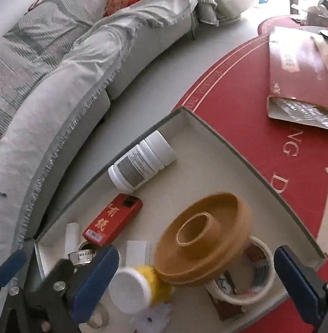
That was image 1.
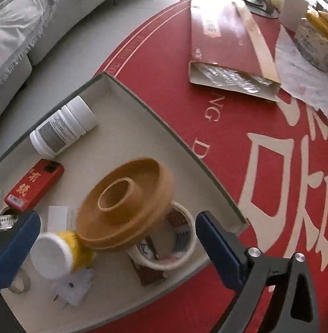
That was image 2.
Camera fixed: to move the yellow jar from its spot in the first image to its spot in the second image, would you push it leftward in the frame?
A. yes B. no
A.

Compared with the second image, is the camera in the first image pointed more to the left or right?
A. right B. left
B.

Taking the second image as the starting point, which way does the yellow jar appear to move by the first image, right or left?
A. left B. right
B.

